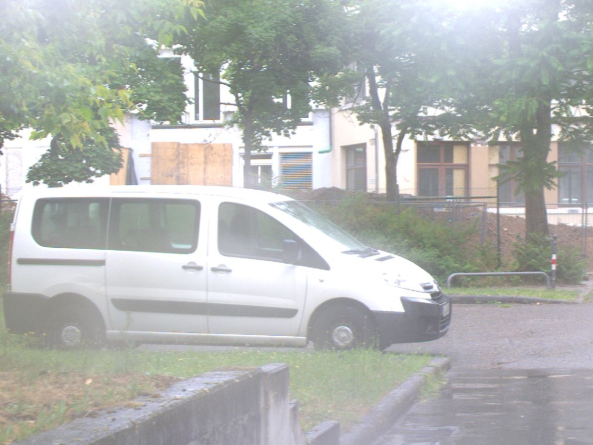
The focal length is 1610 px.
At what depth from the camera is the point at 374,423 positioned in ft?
38.1

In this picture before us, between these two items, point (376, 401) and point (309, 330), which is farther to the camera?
point (309, 330)

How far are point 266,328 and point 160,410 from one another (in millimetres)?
10443

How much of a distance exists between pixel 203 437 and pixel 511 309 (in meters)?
18.4

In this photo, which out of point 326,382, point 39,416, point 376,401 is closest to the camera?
point 39,416

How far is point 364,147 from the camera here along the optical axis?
6510cm

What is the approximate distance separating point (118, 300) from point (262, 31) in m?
15.3

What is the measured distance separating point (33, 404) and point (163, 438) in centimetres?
66

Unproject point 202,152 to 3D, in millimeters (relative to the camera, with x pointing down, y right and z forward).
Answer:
(-2933, -3945, 67982)

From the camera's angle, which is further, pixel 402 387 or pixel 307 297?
pixel 307 297

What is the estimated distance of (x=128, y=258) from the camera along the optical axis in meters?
17.3

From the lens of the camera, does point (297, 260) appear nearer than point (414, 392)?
No

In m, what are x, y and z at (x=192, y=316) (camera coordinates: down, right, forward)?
(0.99, -1.10, 17.15)

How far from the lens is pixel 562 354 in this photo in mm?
17727

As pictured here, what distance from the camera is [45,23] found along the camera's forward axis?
950cm

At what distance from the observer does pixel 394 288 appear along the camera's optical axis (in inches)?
656

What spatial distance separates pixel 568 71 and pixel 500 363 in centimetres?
1538

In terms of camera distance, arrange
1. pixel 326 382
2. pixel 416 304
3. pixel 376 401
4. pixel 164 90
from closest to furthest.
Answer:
pixel 376 401 → pixel 326 382 → pixel 416 304 → pixel 164 90

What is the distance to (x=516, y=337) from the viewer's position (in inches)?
780

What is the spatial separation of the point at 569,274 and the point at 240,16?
8375 millimetres

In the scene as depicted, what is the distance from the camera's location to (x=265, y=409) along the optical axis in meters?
7.86

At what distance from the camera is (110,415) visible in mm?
6487

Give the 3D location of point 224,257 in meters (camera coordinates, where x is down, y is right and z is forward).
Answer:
(0.37, -0.76, 17.08)
